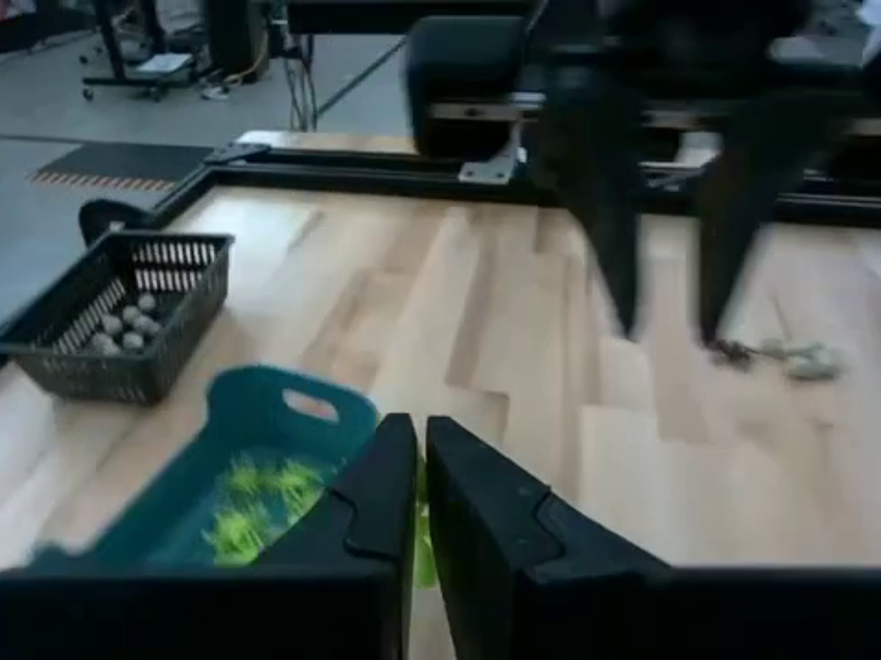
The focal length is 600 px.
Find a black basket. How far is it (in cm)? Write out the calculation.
Location: (166, 266)
Edges: (56, 392), (212, 236)
Size in pixels = √((212 - 56)² + (392 - 236)²) = 221 px
Physical size ≈ 16.2 cm
Depth = focal length · physical size / size in pixels = 600 · 16.2 / 221 = 44.0 cm
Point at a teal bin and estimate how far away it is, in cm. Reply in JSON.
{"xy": [290, 426], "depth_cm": 33.5}
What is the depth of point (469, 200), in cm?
60.6
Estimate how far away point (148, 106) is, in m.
3.91
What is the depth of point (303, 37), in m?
0.97
